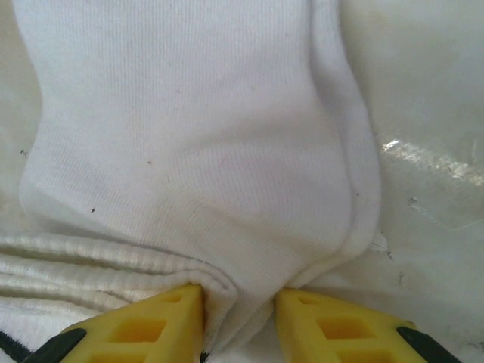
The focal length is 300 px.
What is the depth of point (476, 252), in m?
0.074
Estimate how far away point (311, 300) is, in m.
0.077
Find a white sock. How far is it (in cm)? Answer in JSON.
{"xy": [197, 136], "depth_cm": 7.9}
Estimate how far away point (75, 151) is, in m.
0.090
